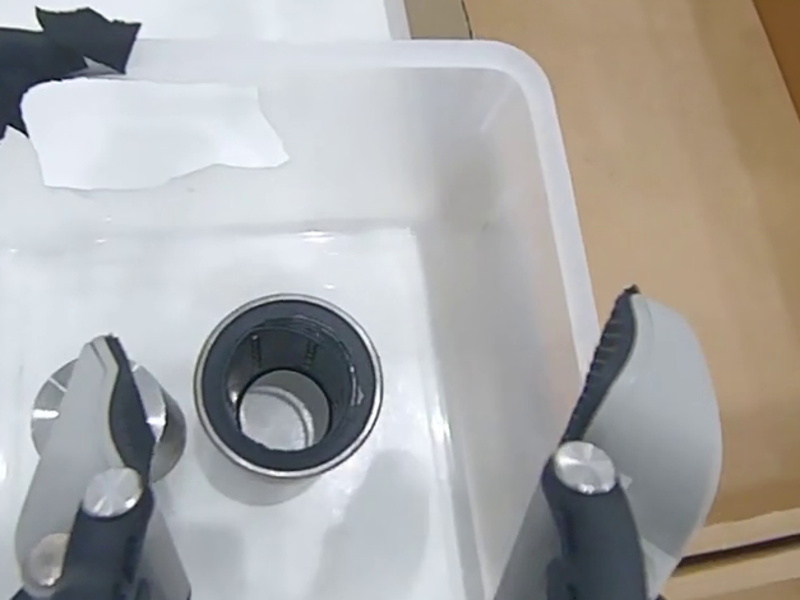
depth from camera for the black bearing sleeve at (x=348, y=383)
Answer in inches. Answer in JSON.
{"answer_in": 6.8}
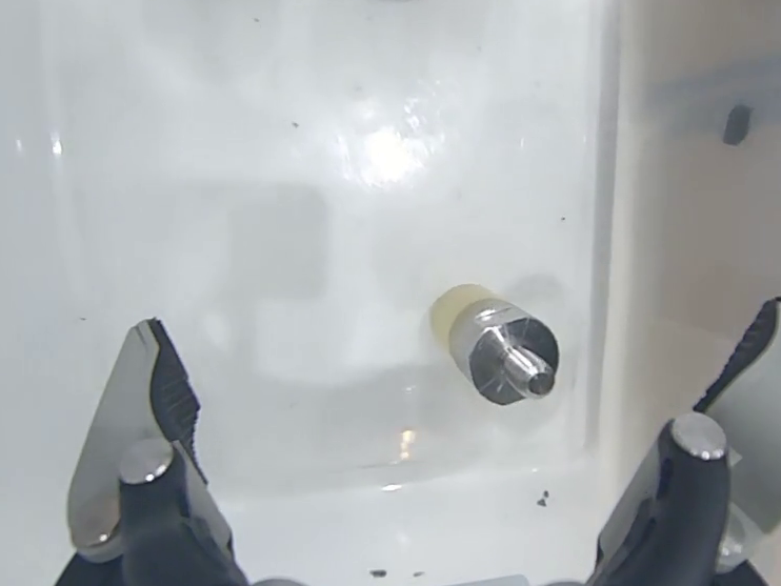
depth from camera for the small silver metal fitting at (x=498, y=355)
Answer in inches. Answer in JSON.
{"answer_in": 5.1}
